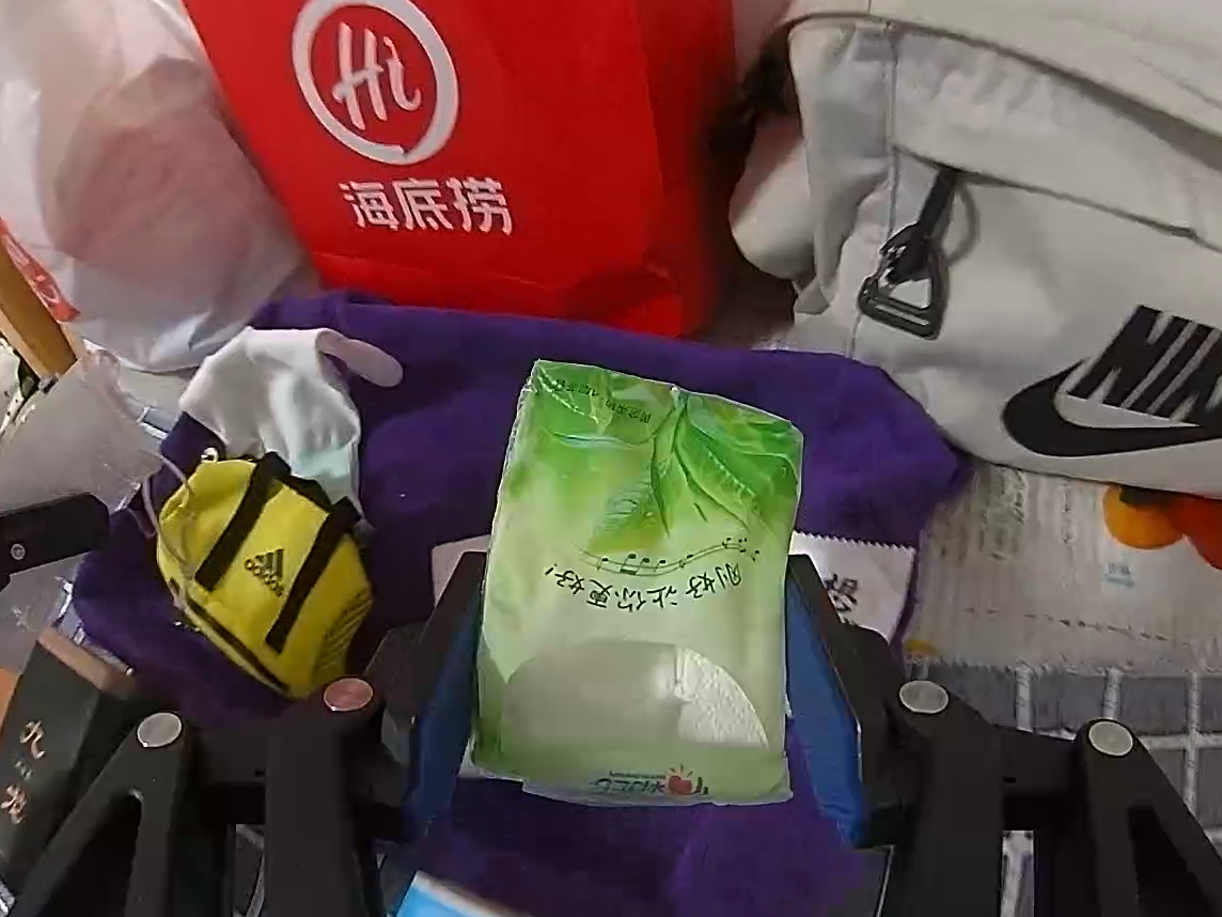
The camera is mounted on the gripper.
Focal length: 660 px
<question>How wide is the green tissue pack at pixel (631, 617), for grasping purposes?</question>
<answer>0.048 m</answer>
<question>Given the green tissue pack at pixel (631, 617) and the white plastic bag at pixel (121, 164), return the one farther from the camera.</question>
<answer>the white plastic bag</answer>
